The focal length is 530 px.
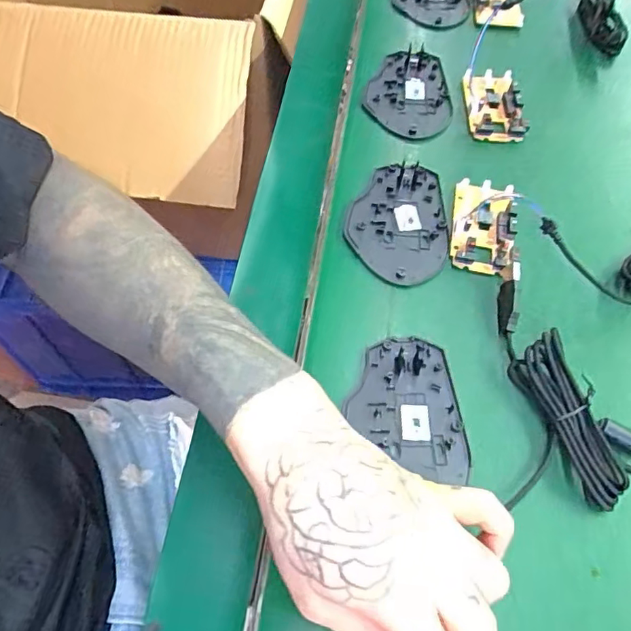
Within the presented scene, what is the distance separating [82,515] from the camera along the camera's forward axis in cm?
35.2

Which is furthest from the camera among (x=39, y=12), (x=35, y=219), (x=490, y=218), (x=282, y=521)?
(x=39, y=12)

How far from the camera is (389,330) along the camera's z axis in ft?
1.16

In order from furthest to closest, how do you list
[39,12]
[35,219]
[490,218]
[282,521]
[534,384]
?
1. [39,12]
2. [490,218]
3. [534,384]
4. [35,219]
5. [282,521]

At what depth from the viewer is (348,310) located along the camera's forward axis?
0.36m

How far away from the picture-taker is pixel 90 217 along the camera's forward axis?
28.1cm

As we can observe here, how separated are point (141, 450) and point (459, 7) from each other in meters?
0.53

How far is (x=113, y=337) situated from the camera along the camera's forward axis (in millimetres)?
283

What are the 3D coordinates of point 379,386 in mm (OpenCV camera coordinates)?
(39, 44, 330)

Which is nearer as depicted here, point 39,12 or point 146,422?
point 146,422

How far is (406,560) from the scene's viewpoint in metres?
0.22

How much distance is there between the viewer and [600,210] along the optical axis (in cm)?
41.5

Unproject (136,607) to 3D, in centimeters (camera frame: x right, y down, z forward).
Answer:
(-11.9, 19.5, 35.1)

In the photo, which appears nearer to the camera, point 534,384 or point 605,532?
point 605,532

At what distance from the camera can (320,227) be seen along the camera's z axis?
0.40 metres

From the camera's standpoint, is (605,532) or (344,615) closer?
(344,615)

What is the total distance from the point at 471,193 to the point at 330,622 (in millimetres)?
311

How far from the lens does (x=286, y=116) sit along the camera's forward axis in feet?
1.58

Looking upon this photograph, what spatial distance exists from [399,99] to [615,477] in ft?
1.11

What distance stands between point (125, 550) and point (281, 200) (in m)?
0.28

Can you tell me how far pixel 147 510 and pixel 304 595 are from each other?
0.23 metres

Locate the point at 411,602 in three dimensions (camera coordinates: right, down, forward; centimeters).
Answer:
(3.8, 11.5, 21.4)

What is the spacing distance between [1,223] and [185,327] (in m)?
0.12
